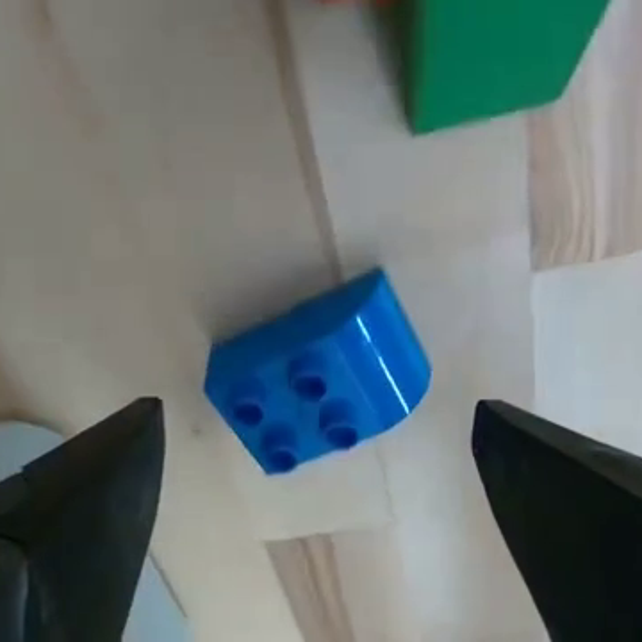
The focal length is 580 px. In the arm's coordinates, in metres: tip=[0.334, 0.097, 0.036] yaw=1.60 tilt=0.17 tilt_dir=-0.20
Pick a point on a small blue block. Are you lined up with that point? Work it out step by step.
Small blue block: at (320, 373)
Where the gripper would land: (327, 360)
Offset right in the picture ≈ -0.001 m
Offset up in the picture ≈ -0.003 m
Picture right, in the arm's axes = (cos(yaw), sin(yaw)) = (cos(1.60), sin(1.60)) = (-0.029, 1.000)
Picture up, in the arm's axes = (-sin(yaw), cos(yaw)) = (-1.000, -0.029)
Move = offset right × picture right + offset up × picture up = -0.001 × (-0.029, 1.000) + (-0.003) × (-1.000, -0.029) = (0.003, -0.001) m
New position = tip + move = (0.334, 0.097) + (0.003, -0.001) = (0.337, 0.096) m
Distance to move = √(0.003² + (-0.001)²) = 0.003 m
Lined up (within 0.02 m)? 0.003 < 0.02, so yes
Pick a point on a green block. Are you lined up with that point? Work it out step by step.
Green block: at (489, 57)
Where the gripper would land: (327, 360)
Offset right in the picture ≈ 0.025 m
Offset up in the picture ≈ 0.060 m
Picture right, in the arm's axes = (cos(yaw), sin(yaw)) = (cos(1.60), sin(1.60)) = (-0.029, 1.000)
Picture up, in the arm's axes = (-sin(yaw), cos(yaw)) = (-1.000, -0.029)
Move = offset right × picture right + offset up × picture up = 0.025 × (-0.029, 1.000) + 0.060 × (-1.000, -0.029) = (-0.061, 0.023) m
New position = tip + move = (0.334, 0.097) + (-0.061, 0.023) = (0.273, 0.120) m
Distance to move = √((-0.061)² + 0.023²) = 0.065 m
Lined up (within 0.02 m)? 0.065 ≥ 0.02, so no
